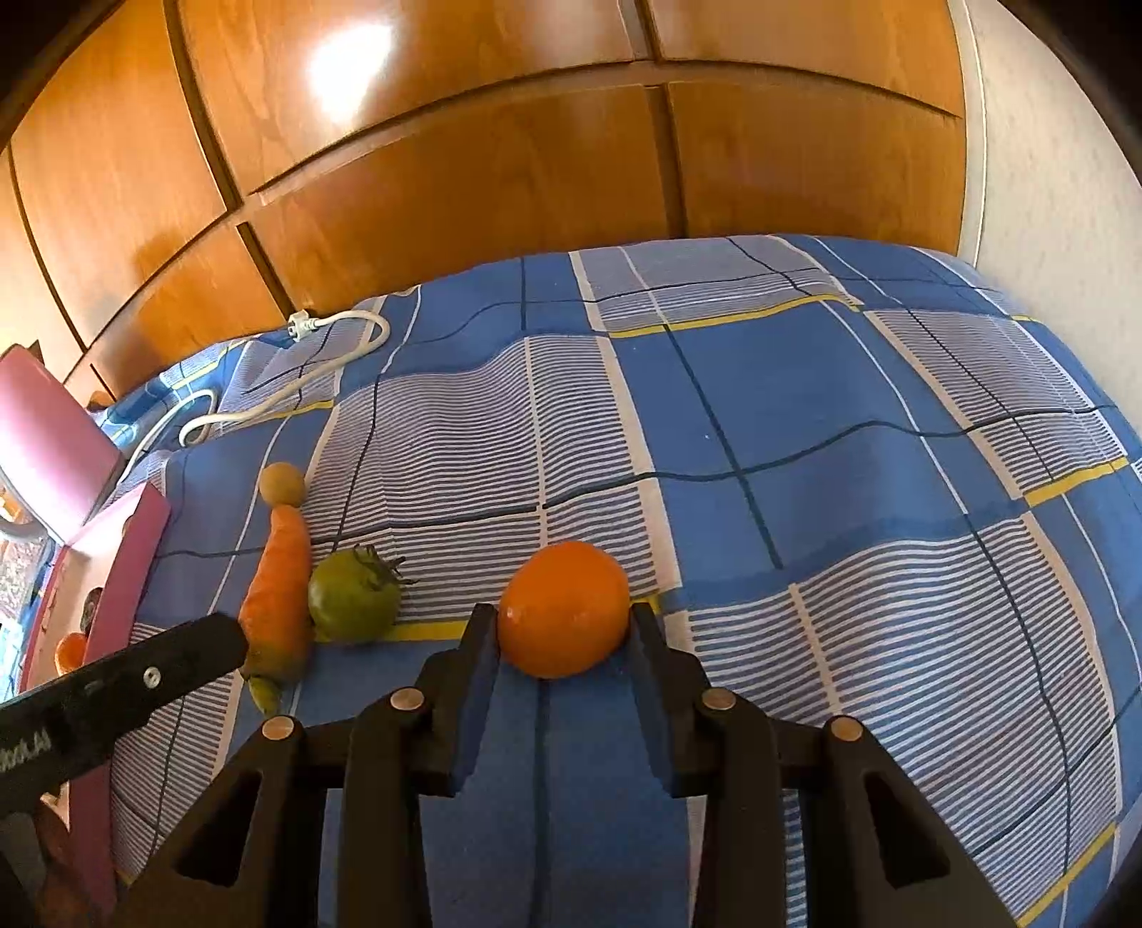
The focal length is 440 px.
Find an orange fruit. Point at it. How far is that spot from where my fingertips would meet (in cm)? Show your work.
Where the fingertips would meet: at (563, 619), depth ≈ 12.9 cm
Orange fruit: at (564, 607), depth ≈ 10.4 cm
Forward = object depth - fingertip depth = 10.4 - 12.9 = -2.5 cm
Right of the fingertips ≈ 0.0 cm
Down from the fingertips ≈ -1.0 cm
Total distance = √(forward² + right² + down²) = √((-2.5)² + 0.0² + (-1.0)²) = 2.7 cm
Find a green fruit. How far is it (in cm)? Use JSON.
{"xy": [355, 587], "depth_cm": 12.3}
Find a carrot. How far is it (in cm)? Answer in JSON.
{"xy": [275, 623], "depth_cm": 12.2}
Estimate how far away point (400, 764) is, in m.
0.060
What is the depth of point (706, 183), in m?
0.293
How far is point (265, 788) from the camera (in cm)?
4.8
